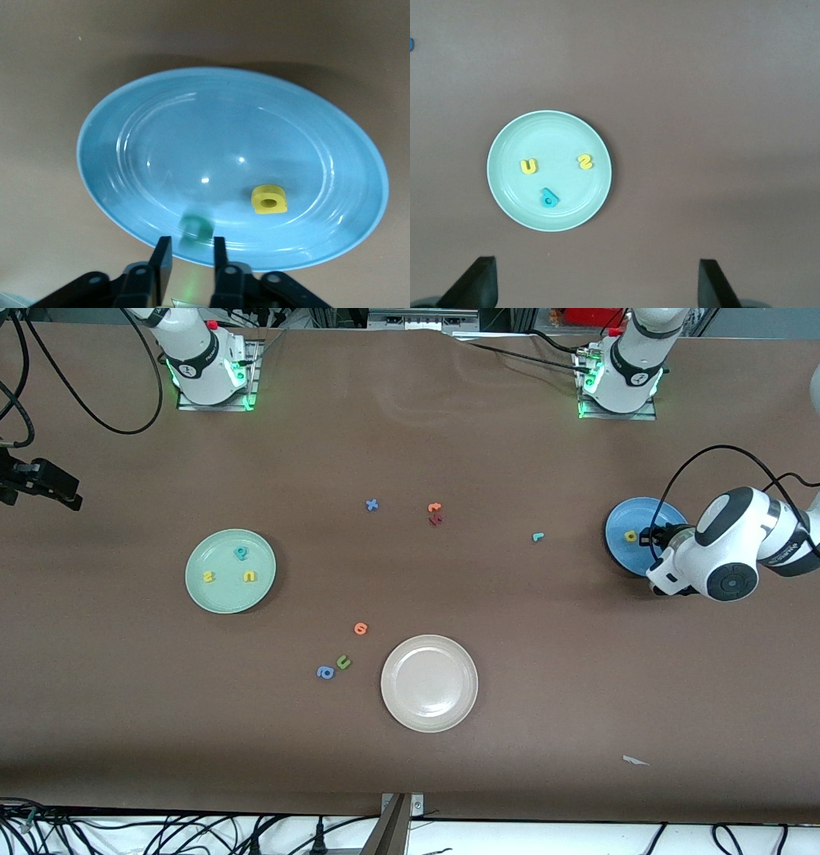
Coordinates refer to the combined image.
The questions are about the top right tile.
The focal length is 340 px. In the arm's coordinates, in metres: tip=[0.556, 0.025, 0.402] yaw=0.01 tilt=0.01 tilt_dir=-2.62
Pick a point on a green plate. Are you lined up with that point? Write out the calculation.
Green plate: at (505, 192)
Where the gripper would land: (616, 148)
Offset right in the picture ≈ -0.185 m
Offset up in the picture ≈ -0.072 m
Picture right, in the arm's axes = (cos(yaw), sin(yaw)) = (cos(0.01), sin(0.01)) = (1.000, 0.010)
Picture up, in the arm's axes = (-sin(yaw), cos(yaw)) = (-0.010, 1.000)
Move = offset right × picture right + offset up × picture up = -0.185 × (1.000, 0.010) + (-0.072) × (-0.010, 1.000) = (-0.184, -0.074) m
Target = tip + move = (0.556, 0.025) + (-0.184, -0.074) = (0.372, -0.049) m
Length of the move = √((-0.184)² + (-0.074)²) = 0.198 m
Lined up (within 0.02 m)? 0.198 ≥ 0.02, so no
